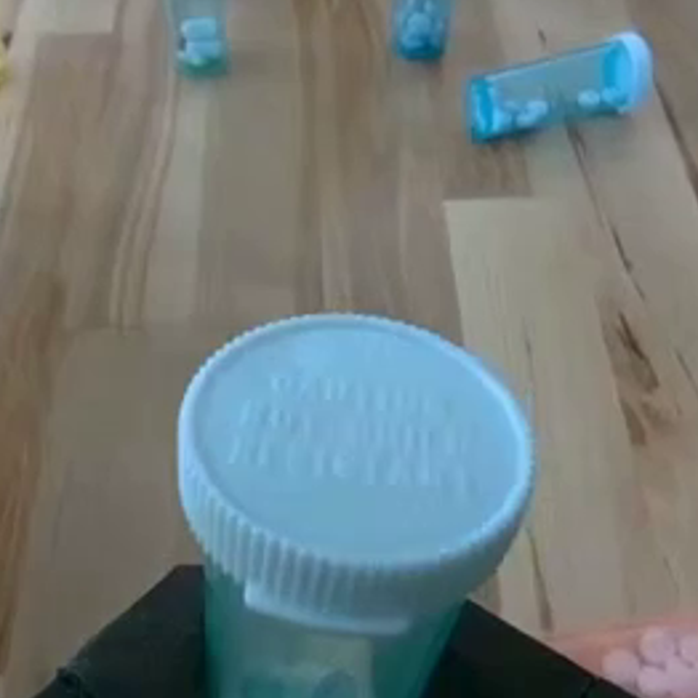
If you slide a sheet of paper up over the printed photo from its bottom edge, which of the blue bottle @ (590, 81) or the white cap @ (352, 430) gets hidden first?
The white cap.
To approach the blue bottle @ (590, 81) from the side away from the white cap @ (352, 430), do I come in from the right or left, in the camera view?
Right.
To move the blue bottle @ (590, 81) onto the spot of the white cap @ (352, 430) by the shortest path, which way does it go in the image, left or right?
Left.
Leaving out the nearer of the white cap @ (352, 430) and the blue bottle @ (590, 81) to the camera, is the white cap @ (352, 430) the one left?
No.
